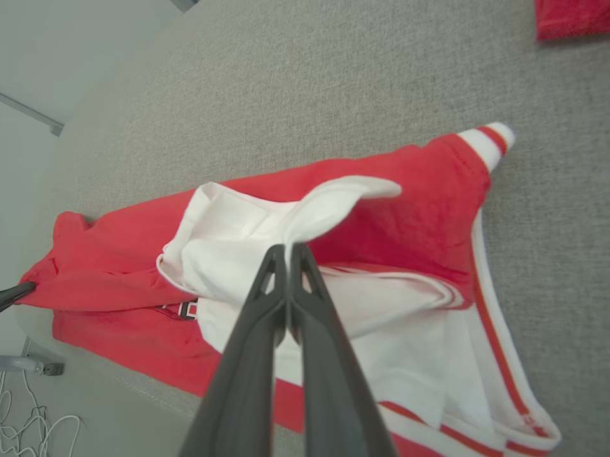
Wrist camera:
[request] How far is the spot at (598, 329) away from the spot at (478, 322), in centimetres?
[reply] approximately 3.7 centimetres
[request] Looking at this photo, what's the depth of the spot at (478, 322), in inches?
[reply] approximately 5.0 inches
